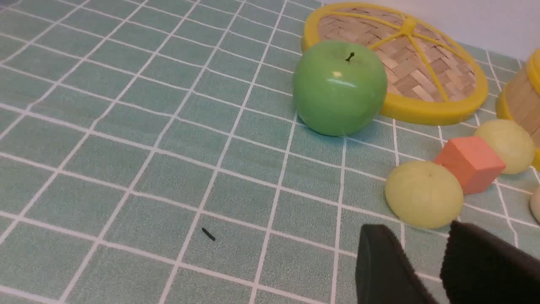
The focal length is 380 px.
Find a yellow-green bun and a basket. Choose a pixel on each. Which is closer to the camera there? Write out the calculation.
Yellow-green bun: at (422, 187), depth ≈ 27.0 cm
Basket: at (437, 83), depth ≈ 39.2 cm
Depths: 27.0 < 39.2
Closer: yellow-green bun
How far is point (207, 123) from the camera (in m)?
0.314
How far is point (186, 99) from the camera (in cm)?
32.8
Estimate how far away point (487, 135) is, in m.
0.343
